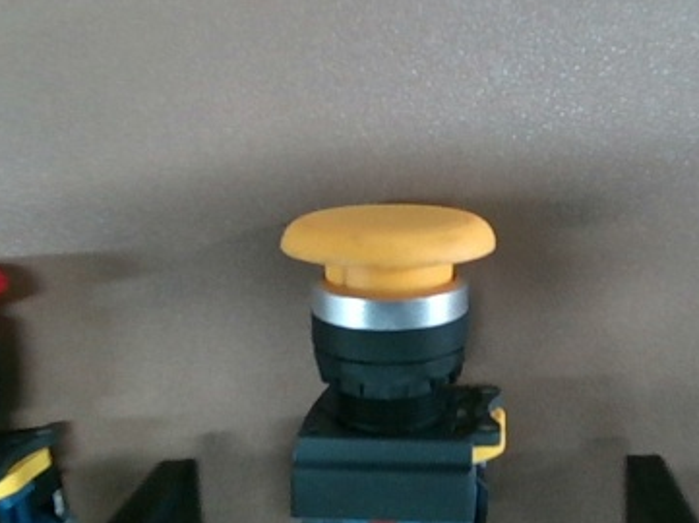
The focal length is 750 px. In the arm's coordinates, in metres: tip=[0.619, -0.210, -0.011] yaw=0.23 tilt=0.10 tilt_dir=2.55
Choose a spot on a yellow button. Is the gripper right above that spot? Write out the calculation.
Yellow button: at (390, 401)
Going straight down, the gripper lands at: (411, 473)
Error right in the image: about 0.000 m
Error up in the image: about 0.024 m
Image right, in the arm's axes = (cos(yaw), sin(yaw)) = (cos(0.23), sin(0.23)) = (0.974, 0.228)
Image up, in the arm's axes = (-sin(yaw), cos(yaw)) = (-0.228, 0.974)
Move = error right * image right + error up * image up = 0.000 * (0.974, 0.228) + 0.024 * (-0.228, 0.974) = (-0.005, 0.023) m
Target = tip + move = (0.619, -0.210) + (-0.005, 0.023) = (0.614, -0.187) m
Length of the move = sqrt((-0.005)^2 + 0.023^2) = 0.024 m
Lined up (within 0.02 m)? 0.024 >= 0.02, so no
